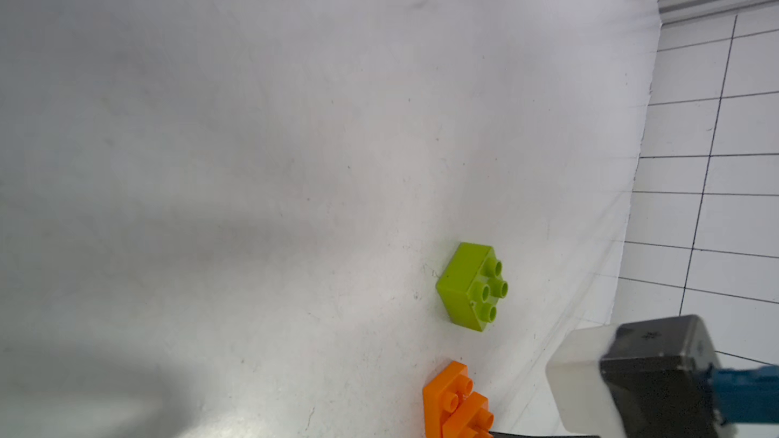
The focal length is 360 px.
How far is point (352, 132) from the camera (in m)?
0.131
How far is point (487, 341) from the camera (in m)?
0.250
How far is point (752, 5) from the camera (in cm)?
51.7
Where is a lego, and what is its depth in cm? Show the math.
Pixel: (471, 285)
Opposite edges: (455, 323), (491, 247)
Size in the image = √((491 - 455)² + (323 - 247)²) = 84 px
Physical size ≈ 4.3 cm
Distance from the camera = focal length · physical size / size in the image = 360 · 4.3 / 84 = 18.4 cm
